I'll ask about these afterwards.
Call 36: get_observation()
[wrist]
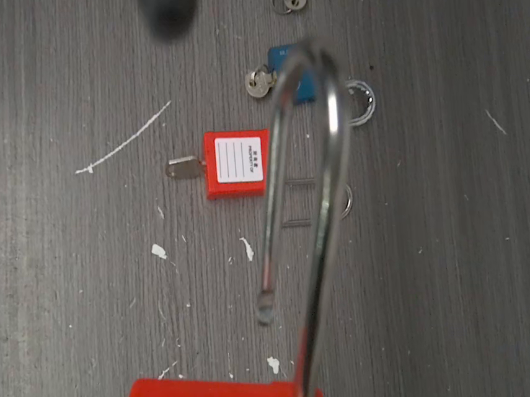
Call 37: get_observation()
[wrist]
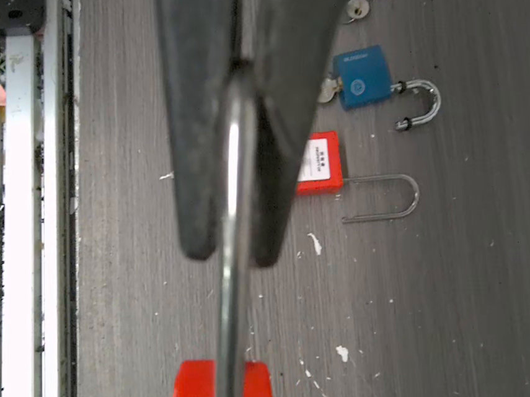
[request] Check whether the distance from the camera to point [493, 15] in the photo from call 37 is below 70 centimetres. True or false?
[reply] true
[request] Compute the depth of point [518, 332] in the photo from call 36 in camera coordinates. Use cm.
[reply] 31.9 centimetres
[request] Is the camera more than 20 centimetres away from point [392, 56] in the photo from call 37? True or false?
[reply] true
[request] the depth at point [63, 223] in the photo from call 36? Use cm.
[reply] 26.3 centimetres
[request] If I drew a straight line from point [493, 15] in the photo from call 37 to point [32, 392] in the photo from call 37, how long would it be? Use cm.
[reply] 43.6 centimetres
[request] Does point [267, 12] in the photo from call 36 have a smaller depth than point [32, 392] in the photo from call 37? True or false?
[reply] false
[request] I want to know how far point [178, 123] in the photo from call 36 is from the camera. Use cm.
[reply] 29.3 centimetres
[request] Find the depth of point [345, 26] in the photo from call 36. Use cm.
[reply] 33.5 centimetres
